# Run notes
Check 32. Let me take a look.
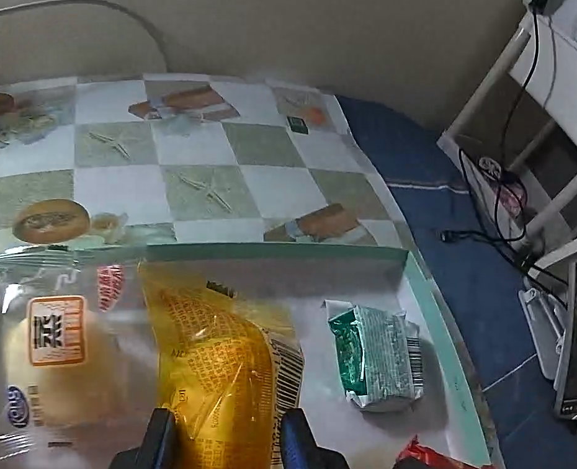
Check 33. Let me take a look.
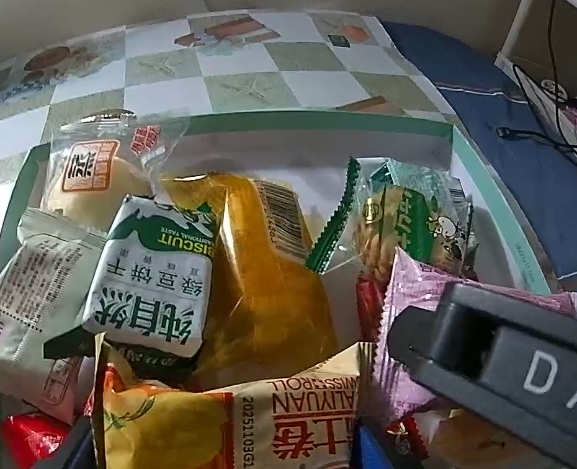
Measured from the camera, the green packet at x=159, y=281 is 5 inches away.
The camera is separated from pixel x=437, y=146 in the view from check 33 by 11 inches.
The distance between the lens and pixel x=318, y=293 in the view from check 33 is 6 inches.
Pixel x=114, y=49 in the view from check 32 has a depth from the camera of 13 inches.
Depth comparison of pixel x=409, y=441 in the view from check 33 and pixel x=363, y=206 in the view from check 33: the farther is pixel x=363, y=206 in the view from check 33.
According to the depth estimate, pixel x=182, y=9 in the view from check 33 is 15 inches from the camera.
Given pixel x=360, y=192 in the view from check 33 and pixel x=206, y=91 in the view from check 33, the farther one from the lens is pixel x=206, y=91 in the view from check 33.
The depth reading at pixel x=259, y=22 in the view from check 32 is 15 inches.
